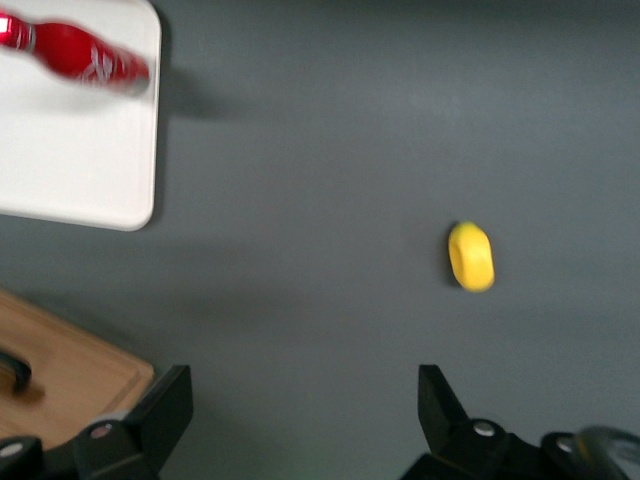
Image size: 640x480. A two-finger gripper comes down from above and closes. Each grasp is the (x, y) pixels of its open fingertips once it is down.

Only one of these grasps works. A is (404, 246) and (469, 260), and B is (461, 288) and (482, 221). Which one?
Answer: B

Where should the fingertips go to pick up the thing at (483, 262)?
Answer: [[440, 263], [494, 251]]

